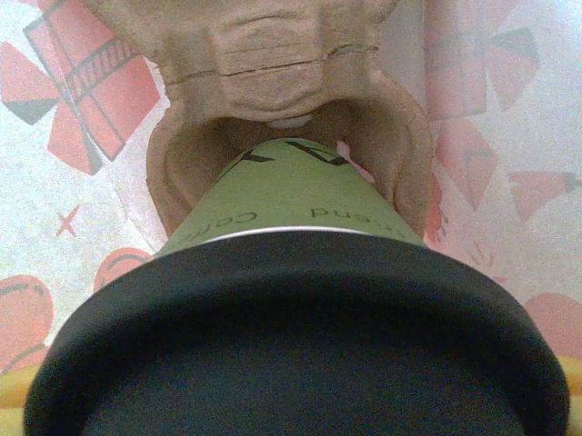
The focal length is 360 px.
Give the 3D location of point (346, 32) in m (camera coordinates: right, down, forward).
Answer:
(0.018, -0.065, 0.123)

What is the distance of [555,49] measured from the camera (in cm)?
15.6

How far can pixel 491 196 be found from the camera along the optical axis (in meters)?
0.20

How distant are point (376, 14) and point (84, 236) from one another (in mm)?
179

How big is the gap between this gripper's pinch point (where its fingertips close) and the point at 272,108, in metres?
0.09

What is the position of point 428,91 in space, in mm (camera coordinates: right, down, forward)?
(64, -60, 168)

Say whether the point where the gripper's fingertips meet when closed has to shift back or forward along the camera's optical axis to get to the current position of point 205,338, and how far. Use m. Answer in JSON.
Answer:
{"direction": "back", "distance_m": 0.040}

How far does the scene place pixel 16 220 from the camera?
0.19 metres

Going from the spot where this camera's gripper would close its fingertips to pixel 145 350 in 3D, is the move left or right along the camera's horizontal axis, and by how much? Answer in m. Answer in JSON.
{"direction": "left", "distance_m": 0.025}

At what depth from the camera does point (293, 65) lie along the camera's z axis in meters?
0.13

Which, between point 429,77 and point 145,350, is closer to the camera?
point 145,350

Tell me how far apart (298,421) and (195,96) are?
4.63 inches

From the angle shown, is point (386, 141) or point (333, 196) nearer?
point (333, 196)

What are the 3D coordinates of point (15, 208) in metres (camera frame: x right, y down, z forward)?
(-0.147, -0.005, 0.186)

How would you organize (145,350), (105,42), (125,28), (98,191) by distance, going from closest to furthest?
(145,350)
(125,28)
(105,42)
(98,191)

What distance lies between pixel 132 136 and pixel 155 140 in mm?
39

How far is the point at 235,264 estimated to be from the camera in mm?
54

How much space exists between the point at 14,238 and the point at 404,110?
0.21m

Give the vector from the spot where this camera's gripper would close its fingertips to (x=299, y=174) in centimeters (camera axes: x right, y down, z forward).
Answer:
(0.0, -4.7, 0.1)

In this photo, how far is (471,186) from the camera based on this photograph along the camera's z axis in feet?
0.63

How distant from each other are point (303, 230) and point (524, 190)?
0.18 m

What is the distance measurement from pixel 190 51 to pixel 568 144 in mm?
185

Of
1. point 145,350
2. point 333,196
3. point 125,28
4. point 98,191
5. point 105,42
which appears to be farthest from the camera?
point 98,191

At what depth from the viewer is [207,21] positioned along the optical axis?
123 mm

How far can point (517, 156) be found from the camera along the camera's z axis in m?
0.18

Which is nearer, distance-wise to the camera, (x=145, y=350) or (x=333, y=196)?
(x=145, y=350)

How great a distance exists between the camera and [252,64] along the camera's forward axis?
0.13 meters
